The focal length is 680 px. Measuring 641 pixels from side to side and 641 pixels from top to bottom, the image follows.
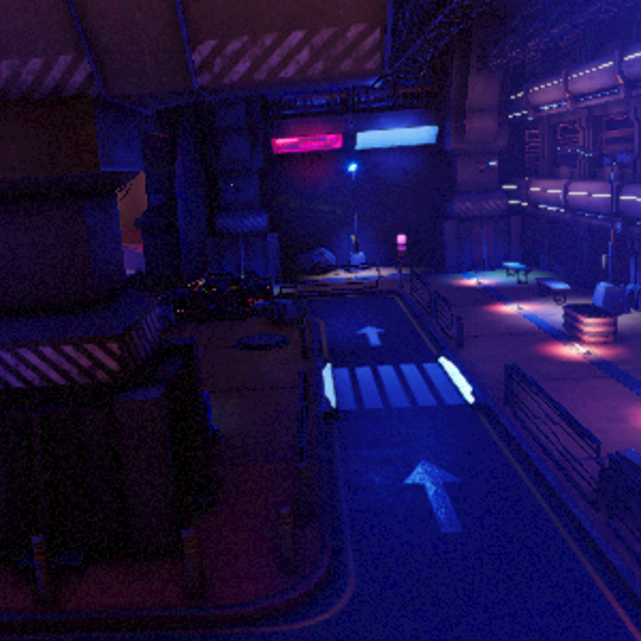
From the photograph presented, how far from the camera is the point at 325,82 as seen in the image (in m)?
10.9

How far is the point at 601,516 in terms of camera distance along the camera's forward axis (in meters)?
12.0

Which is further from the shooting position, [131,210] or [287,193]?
[131,210]

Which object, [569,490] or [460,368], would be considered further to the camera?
[460,368]

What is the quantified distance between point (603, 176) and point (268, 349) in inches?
628

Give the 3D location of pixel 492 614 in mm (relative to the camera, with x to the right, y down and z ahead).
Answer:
(2350, 4080, 9879)

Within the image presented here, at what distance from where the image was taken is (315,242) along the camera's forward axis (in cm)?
4045

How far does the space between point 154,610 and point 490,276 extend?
93.3 ft

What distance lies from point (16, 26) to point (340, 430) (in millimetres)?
11196

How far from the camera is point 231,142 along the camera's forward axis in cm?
3528

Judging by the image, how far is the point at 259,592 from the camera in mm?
10172

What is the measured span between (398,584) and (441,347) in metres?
13.4

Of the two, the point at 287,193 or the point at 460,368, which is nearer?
the point at 460,368

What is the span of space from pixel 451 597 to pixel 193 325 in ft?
64.4

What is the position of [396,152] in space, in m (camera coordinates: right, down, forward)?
(4.21, -9.67, 39.46)

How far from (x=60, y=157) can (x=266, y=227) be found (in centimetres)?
2682

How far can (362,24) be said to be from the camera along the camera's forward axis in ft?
31.2

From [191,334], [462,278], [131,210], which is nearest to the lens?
[191,334]

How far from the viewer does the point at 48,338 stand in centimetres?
1094

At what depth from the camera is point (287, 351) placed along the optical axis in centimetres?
2335

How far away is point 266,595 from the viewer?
10118mm

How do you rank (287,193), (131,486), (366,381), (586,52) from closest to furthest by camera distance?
1. (131,486)
2. (366,381)
3. (586,52)
4. (287,193)

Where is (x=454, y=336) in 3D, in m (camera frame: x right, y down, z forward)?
(4.51, 0.52, 24.10)
